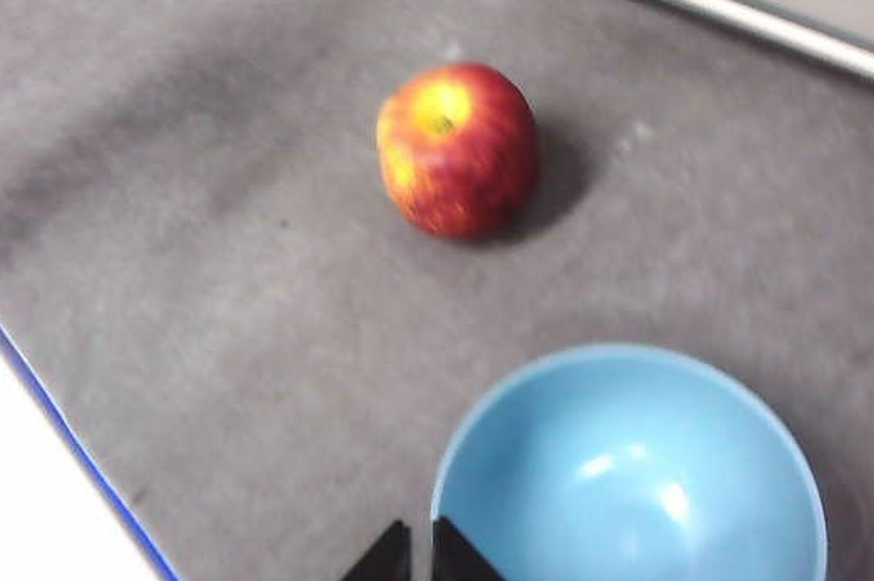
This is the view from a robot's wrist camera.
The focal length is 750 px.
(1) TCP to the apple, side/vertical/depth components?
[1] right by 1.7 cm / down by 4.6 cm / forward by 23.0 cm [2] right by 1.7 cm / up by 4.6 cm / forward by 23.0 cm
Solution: 2
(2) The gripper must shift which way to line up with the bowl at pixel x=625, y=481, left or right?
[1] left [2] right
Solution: 2
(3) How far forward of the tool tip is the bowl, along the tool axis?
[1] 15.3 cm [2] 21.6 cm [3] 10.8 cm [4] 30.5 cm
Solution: 1
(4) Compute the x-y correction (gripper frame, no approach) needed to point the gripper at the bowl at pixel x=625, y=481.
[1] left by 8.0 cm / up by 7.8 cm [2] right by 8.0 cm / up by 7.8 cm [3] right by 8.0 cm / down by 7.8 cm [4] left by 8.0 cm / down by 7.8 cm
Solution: 3
